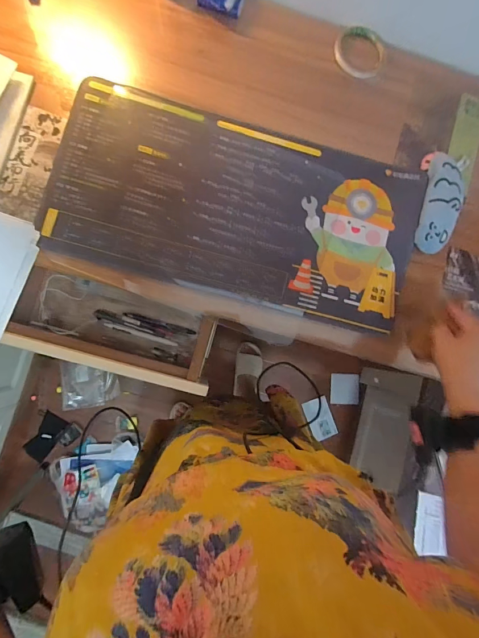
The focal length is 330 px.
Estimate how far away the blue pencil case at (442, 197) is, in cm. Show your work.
Edge pixels: (442, 152), (433, 255)
True size: about 17.1 cm
Apparent size = sqrt((442 - 433)^2 + (255 - 152)^2) = 103 px
Depth = focal length * true size / apparent size = 330 * 17.1 / 103 = 54.8 cm
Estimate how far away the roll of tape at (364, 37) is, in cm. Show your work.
Edge pixels: (359, 25), (359, 79)
True size: about 9.1 cm
Apparent size = 79 - 25 = 54 px
Depth = focal length * true size / apparent size = 330 * 9.1 / 54 = 55.6 cm
